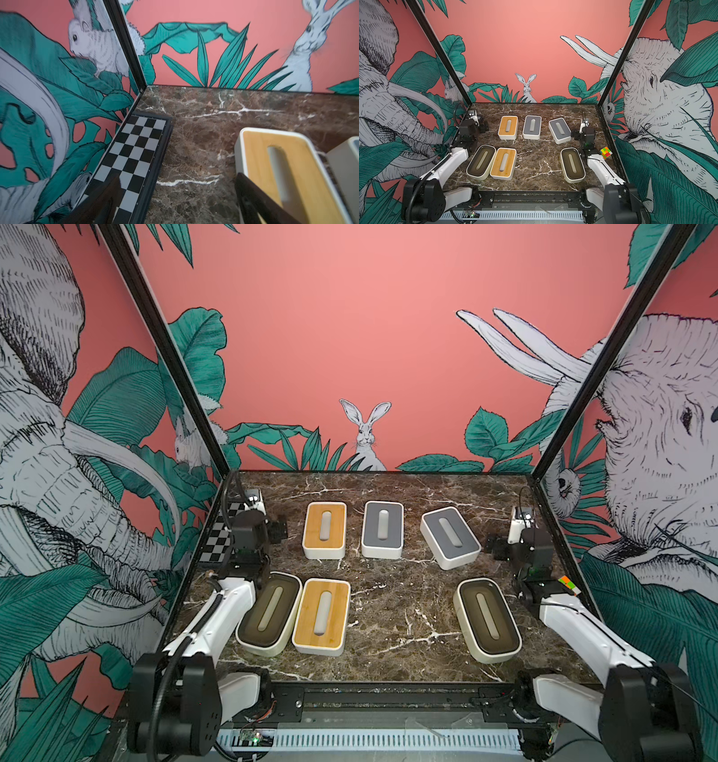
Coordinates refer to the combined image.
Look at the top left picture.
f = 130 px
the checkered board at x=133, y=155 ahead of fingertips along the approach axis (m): 0.151
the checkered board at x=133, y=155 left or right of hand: left
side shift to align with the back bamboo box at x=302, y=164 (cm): right: 23.4
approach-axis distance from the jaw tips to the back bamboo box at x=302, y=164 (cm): 10.1
